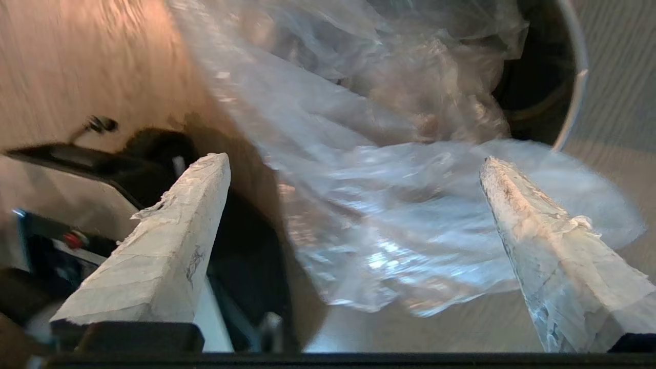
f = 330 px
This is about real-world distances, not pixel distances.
Between point 234,298 and point 412,330, the distance is 14.8in.
Point 412,330 sits 26.1in from the camera.
Of point 63,161 and point 318,322, the one nearer the lens is point 63,161.
